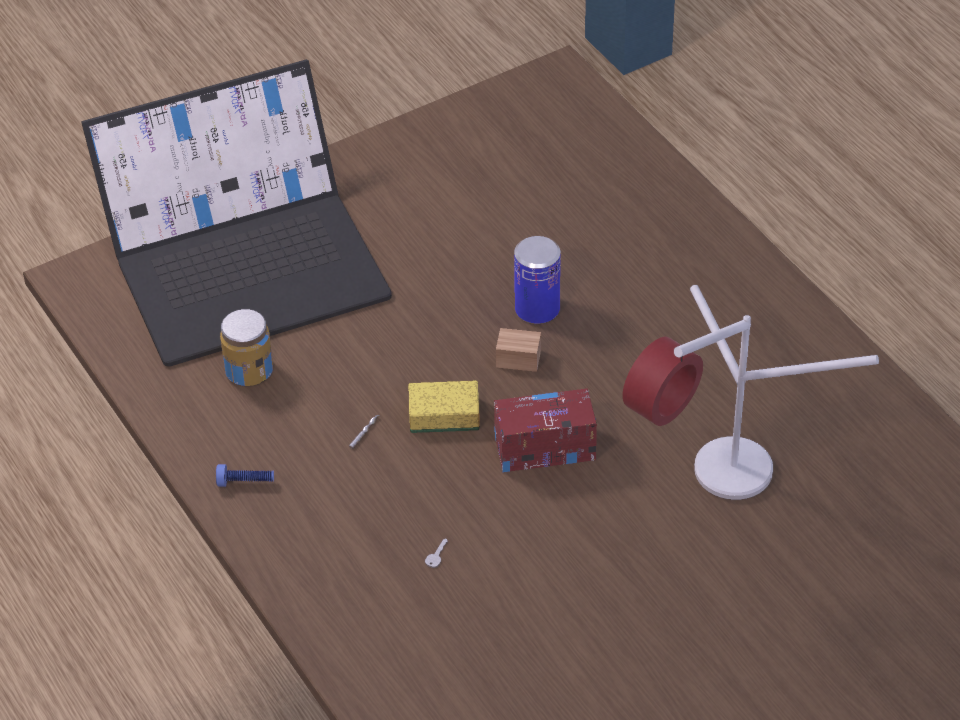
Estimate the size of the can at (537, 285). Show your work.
Actual size: about 13.2 cm
Opposite edges: (537, 236), (537, 323)
Size in the image = 323 - 236 = 87 px
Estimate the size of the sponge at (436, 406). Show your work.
Actual size: about 9.6 cm
Opposite edges: (409, 408), (478, 405)
Size in the image = sqrt((478 - 409)^2 + (408 - 405)^2) = 69 px
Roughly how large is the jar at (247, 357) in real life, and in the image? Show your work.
Actual size: about 10.8 cm
Opposite edges: (241, 310), (251, 385)
Size in the image = sqrt((251 - 241)^2 + (385 - 310)^2) = 76 px
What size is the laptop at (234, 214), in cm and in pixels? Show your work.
Actual size: about 39.0 cm
Opposite edges: (197, 89), (271, 334)
Size in the image = sqrt((271 - 197)^2 + (334 - 89)^2) = 256 px
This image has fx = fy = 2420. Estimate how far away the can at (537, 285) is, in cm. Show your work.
Distance = focal length * actual size / size in the image = 2420 * 13.2 / 87 = 367.2 cm
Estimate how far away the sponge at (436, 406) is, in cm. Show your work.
Distance = focal length * actual size / size in the image = 2420 * 9.6 / 69 = 336.7 cm
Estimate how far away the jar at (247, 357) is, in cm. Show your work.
Distance = focal length * actual size / size in the image = 2420 * 10.8 / 76 = 343.9 cm
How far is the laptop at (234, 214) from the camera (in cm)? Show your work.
Distance = focal length * actual size / size in the image = 2420 * 39.0 / 256 = 368.7 cm
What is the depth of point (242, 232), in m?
3.67
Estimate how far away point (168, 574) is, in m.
4.33
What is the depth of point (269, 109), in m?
3.64
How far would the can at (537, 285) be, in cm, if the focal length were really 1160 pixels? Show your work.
Distance = focal length * actual size / size in the image = 1160 * 13.2 / 87 = 176.0 cm
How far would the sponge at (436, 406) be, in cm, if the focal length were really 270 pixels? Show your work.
Distance = focal length * actual size / size in the image = 270 * 9.6 / 69 = 37.6 cm
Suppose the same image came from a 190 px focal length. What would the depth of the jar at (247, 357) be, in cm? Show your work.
Distance = focal length * actual size / size in the image = 190 * 10.8 / 76 = 27.0 cm
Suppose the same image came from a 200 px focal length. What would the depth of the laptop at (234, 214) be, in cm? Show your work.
Distance = focal length * actual size / size in the image = 200 * 39.0 / 256 = 30.5 cm
